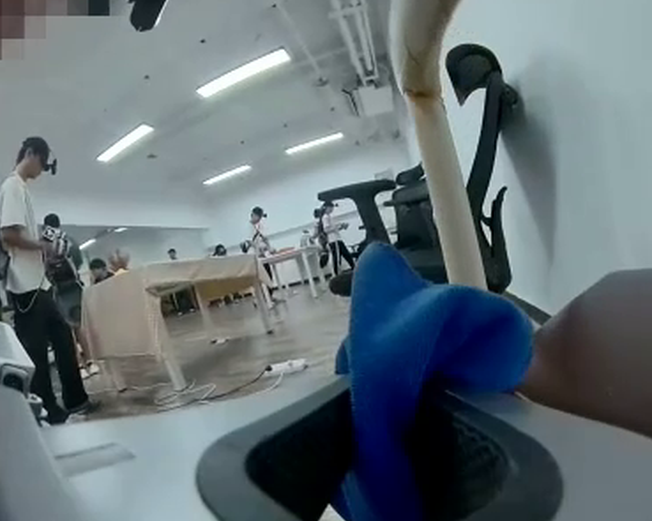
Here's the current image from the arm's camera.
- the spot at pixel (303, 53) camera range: 3.45m.
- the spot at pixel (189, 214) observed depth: 6.05m.
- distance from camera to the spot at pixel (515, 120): 0.77m.
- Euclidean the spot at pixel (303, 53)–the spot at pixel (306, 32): 0.41m.
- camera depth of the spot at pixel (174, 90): 3.69m.
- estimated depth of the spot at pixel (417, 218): 1.26m.
